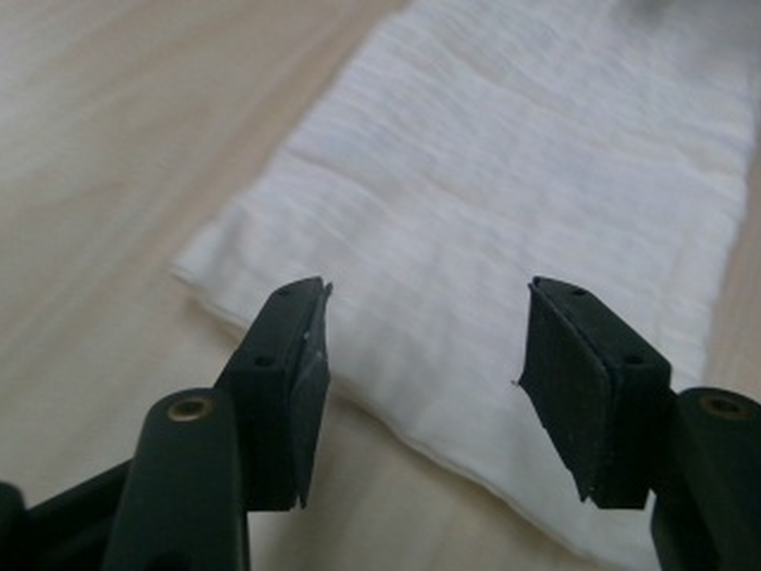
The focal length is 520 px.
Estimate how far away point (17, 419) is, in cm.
12.3
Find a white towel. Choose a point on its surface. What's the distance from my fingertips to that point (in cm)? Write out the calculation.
Where the fingertips would meet: at (422, 320), depth ≈ 11.4 cm
White towel: at (524, 143), depth ≈ 18.5 cm
Forward = object depth - fingertip depth = 18.5 - 11.4 = 7.1 cm
Right of the fingertips ≈ 4.3 cm
Down from the fingertips ≈ -5.8 cm
Total distance = sqrt(forward^2 + right^2 + down^2) = sqrt(7.1^2 + 4.3^2 + (-5.8)^2) = 10.1 cm
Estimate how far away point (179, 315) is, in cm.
14.0
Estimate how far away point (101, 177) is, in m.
0.157
